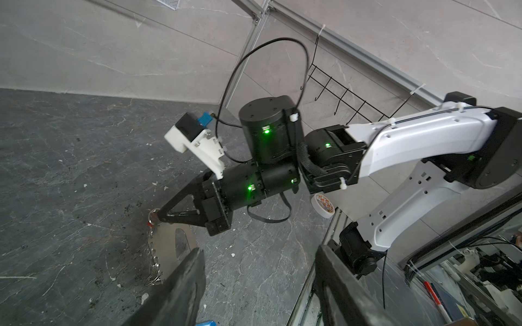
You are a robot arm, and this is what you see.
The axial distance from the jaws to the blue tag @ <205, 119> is 182mm.
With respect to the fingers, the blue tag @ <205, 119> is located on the left.
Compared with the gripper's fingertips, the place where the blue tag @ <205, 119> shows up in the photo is higher.
